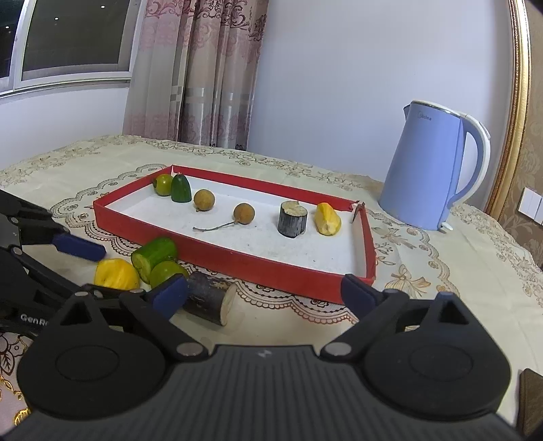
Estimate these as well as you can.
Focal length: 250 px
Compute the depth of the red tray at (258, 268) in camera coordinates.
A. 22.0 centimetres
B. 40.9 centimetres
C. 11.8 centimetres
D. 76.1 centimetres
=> A.
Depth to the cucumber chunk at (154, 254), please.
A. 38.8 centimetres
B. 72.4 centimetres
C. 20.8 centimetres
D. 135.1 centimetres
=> C.
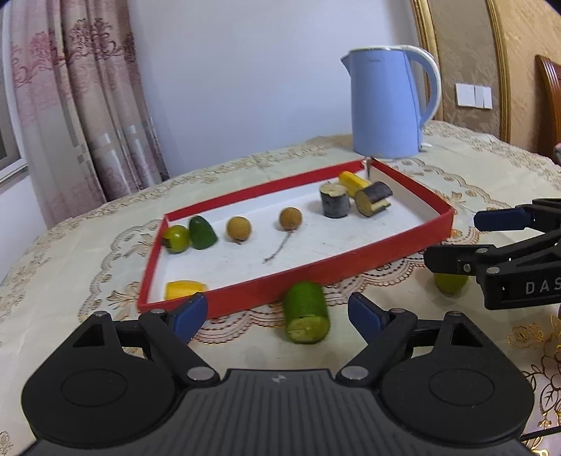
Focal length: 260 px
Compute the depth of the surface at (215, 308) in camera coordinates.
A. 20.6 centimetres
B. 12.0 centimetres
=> A.
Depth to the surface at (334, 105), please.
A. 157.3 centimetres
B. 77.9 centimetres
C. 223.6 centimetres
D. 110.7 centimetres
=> D.
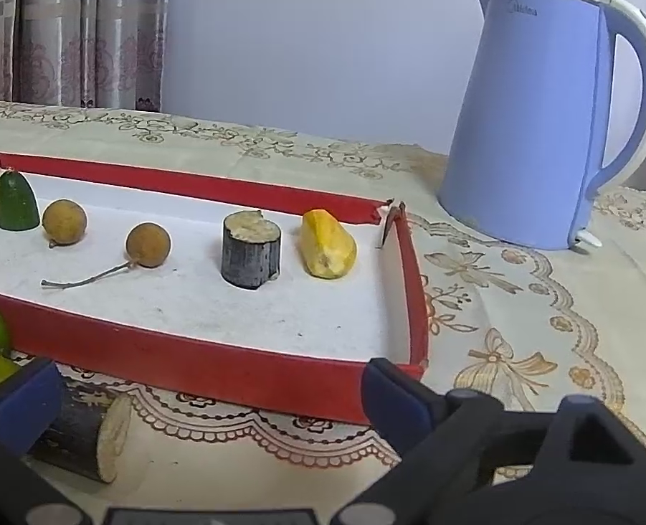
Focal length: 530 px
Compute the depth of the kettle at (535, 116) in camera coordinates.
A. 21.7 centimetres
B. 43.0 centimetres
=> B.
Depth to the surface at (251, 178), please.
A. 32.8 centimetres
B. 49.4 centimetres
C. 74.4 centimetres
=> B.
